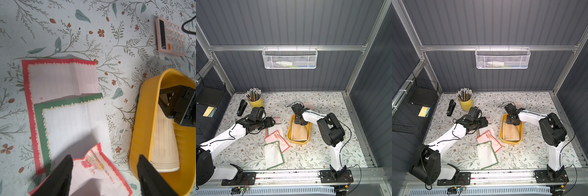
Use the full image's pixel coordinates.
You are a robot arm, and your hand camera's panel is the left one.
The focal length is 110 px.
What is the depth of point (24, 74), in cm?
16.6
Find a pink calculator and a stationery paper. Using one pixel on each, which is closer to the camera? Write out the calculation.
Pink calculator: at (170, 38), depth ≈ 30.8 cm
Stationery paper: at (73, 122), depth ≈ 19.2 cm
Compare the depths: 19.2 < 30.8
Closer: stationery paper
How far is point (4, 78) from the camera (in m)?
0.156
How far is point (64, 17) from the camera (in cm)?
19.7
